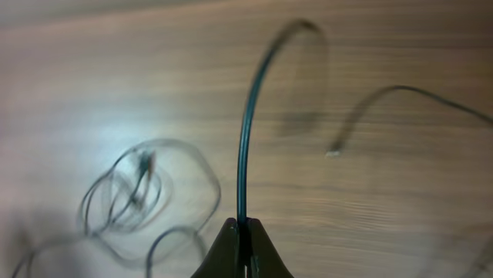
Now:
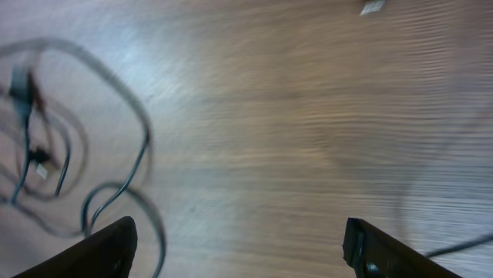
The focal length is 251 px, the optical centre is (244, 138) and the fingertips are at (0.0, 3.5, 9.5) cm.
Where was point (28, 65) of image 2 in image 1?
[154, 152]
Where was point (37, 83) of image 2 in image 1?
[152, 161]
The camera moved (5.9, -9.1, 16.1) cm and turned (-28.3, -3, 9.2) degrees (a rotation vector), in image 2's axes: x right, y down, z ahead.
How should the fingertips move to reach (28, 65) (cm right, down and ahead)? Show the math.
Match in image 1: (154, 152)
Lens distortion: small
Corrected for the turn = (154, 152) rotated by (28.3, 3, -9.2) degrees = (155, 37)
Disparity in x = 155 - 28 = 127 px
Pixels from centre = 155 - 244 = -89 px
Depth = (focal length * move right - pixels from centre * move ahead) / disparity = (251 * 5.9 - (-89) * 16.1) / 127 = (1480.9 - (-1432.9)) / 127 = 2913.8 / 127 = 22.9 cm
Right of the camera ~ -19.9 cm
Down from the camera ~ -6.7 cm
Offset = (right, down, depth) - fingertips = (-19.9, -6.7, 22.9) - (0.0, 3.5, 9.5) = (-19.9, -10.2, 13.4) cm
If I closed now, would that point be between the fingertips? no
